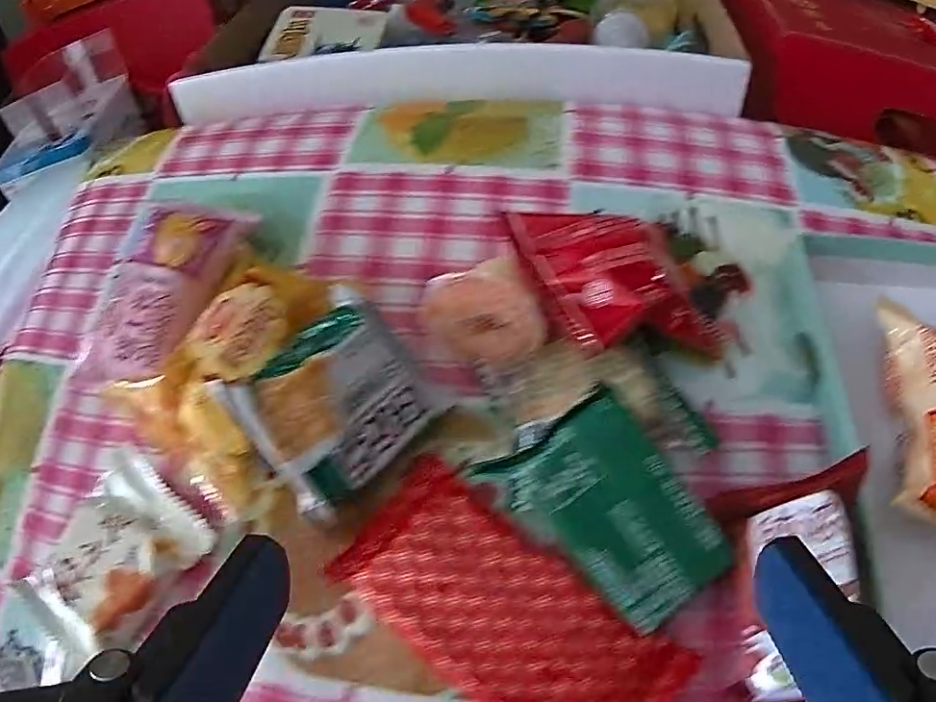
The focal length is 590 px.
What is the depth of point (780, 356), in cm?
24.5
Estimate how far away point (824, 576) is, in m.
0.091
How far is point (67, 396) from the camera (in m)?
0.238
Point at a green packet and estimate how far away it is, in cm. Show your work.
Position in the image: (593, 490)
Opposite edges: (561, 549), (666, 464)
Apparent size = sqrt((666 - 561)**2 + (549 - 464)**2) = 135 px
True size ~ 4.2 cm
Depth = focal length * true size / apparent size = 590 * 4.2 / 135 = 18.4 cm
